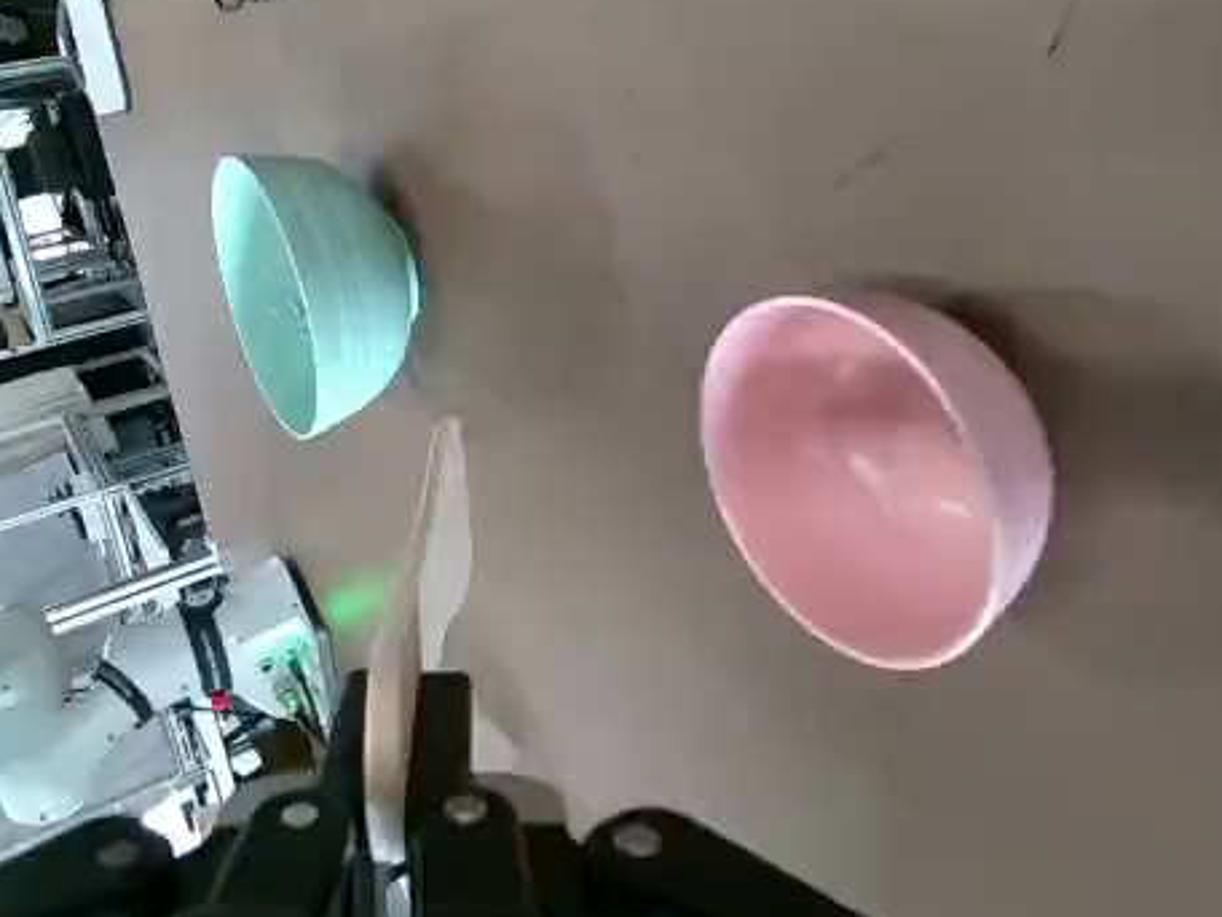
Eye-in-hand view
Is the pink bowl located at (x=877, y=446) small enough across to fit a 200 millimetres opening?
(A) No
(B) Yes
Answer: B
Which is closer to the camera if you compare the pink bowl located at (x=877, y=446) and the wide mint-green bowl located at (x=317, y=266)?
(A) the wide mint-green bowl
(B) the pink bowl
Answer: B
